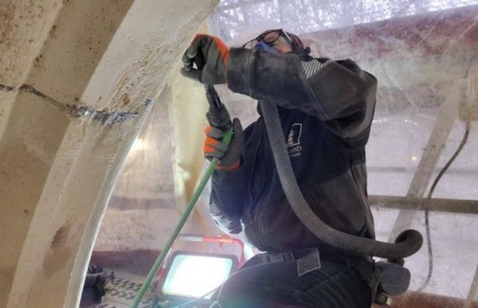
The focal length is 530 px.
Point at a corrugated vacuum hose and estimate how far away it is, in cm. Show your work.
Location: (313, 220)
Opposite edges: (259, 103), (399, 259)
Size in pixels = sqrt((399 - 259)^2 + (259 - 103)^2) = 210 px
Physical size: about 62.7 cm
Distance from the camera = focal length * physical size / size in pixels = 530 * 62.7 / 210 = 158.2 cm
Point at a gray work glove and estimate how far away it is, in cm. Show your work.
Location: (222, 149)
Opposite edges: (227, 170), (234, 118)
Size in pixels = sqrt((234 - 227)^2 + (170 - 118)^2) = 52 px
Physical size: about 16.8 cm
Distance from the camera = focal length * physical size / size in pixels = 530 * 16.8 / 52 = 171.2 cm
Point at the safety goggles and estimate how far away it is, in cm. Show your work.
Location: (270, 39)
Opposite edges: (242, 45), (291, 37)
Size in pixels = sqrt((291 - 242)^2 + (45 - 37)^2) = 50 px
Physical size: about 17.1 cm
Distance from the camera = focal length * physical size / size in pixels = 530 * 17.1 / 50 = 181.3 cm
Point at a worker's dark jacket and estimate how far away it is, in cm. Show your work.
Location: (311, 145)
Opposite edges: (280, 250), (315, 59)
Size in pixels = sqrt((315 - 280)^2 + (250 - 59)^2) = 194 px
Physical size: about 60.2 cm
Distance from the camera = focal length * physical size / size in pixels = 530 * 60.2 / 194 = 164.5 cm
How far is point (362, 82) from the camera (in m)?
1.445
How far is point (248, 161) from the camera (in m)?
1.920
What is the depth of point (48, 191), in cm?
113.2
